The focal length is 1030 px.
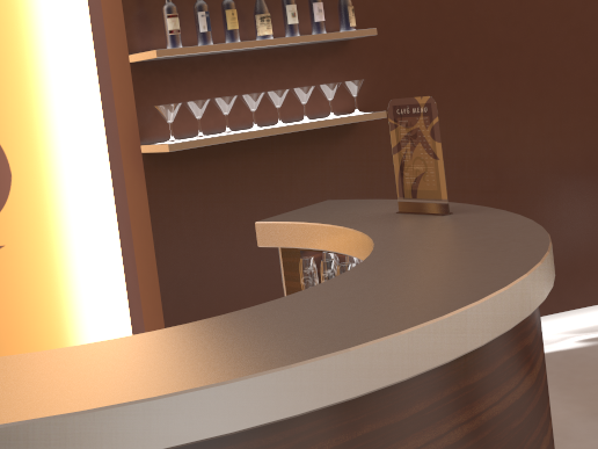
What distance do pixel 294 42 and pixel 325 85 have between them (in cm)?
31

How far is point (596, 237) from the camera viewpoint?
19.9 ft

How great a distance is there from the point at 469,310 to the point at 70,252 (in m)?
3.49

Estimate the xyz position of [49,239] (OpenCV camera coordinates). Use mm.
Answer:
(-1288, 77, 5279)

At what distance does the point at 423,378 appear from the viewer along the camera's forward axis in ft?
7.31

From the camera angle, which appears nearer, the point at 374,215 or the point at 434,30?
the point at 374,215

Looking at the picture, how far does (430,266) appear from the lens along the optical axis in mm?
2728

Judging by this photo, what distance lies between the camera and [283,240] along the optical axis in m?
3.91

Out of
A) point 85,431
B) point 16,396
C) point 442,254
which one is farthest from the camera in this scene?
point 442,254

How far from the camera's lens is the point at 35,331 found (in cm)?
523

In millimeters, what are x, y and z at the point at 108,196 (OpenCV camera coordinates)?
(-1032, -151, 5536)

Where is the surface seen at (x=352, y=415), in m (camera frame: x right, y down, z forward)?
(0.11, 0.38, 2.10)

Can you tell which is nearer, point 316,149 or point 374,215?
point 374,215

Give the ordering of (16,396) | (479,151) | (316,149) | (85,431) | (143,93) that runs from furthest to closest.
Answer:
1. (479,151)
2. (316,149)
3. (143,93)
4. (16,396)
5. (85,431)

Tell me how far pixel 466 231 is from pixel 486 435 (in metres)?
0.92

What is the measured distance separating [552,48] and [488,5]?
0.47 metres

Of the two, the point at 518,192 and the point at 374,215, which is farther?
the point at 518,192

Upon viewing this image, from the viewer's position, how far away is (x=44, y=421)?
1.81 meters

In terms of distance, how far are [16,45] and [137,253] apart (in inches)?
48.7

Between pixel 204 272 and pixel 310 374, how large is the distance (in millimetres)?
3048

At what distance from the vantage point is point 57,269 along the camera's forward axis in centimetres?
531

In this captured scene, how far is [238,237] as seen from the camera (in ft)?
16.7

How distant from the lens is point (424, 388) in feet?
7.31
